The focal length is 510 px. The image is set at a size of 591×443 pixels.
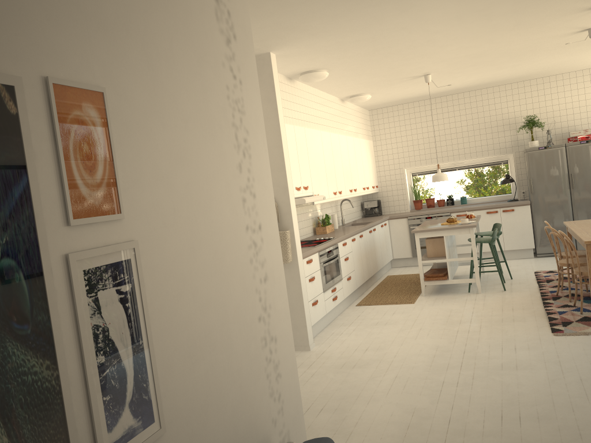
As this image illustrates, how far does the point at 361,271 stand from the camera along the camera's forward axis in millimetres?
7102

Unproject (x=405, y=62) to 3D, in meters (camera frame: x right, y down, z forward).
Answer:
(1.29, -1.83, 6.01)

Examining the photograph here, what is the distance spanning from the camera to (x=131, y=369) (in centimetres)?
109

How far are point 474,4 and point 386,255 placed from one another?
497 cm

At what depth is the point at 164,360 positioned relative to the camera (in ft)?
3.96

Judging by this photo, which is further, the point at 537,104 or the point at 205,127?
the point at 537,104

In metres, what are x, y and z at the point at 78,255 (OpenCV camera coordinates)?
(-0.42, 0.07, 0.99)

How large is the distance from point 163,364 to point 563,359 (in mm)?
3684

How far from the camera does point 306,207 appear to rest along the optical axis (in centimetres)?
699

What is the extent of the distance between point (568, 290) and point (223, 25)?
201 inches

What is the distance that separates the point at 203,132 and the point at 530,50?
6.03 m

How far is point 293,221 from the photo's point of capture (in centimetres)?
494

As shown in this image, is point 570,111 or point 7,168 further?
point 570,111

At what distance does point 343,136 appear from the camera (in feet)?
25.7

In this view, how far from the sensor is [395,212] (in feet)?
31.3

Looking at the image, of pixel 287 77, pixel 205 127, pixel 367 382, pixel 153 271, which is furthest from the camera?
pixel 287 77

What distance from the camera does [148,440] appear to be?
1118mm

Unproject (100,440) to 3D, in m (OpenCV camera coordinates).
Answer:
(-0.38, 0.43, 0.99)

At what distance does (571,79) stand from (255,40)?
618 centimetres

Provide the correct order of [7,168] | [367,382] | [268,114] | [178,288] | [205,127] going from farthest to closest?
[268,114] > [367,382] > [205,127] > [178,288] > [7,168]

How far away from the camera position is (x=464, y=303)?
599 cm

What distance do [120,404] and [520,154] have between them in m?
8.78
